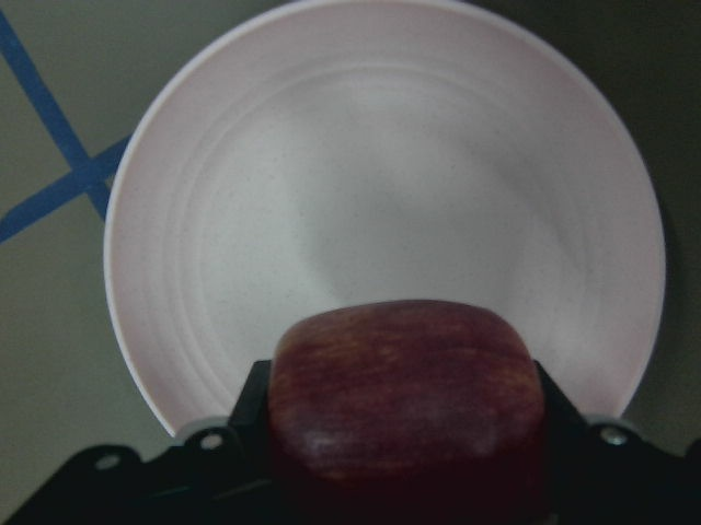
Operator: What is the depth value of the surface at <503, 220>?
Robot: 7.7 in
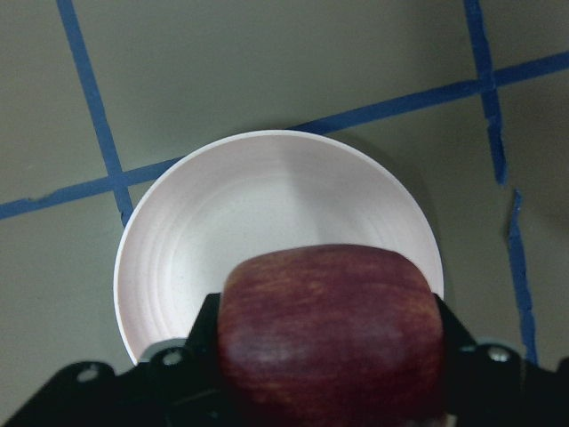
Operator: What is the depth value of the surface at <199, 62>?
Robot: 10.2 in
